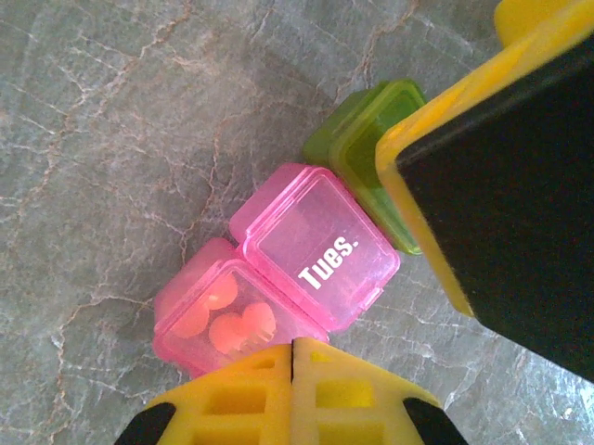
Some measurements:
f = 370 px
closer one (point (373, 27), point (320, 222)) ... Point (320, 222)
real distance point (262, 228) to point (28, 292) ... 66 millimeters
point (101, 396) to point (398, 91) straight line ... 114 millimeters
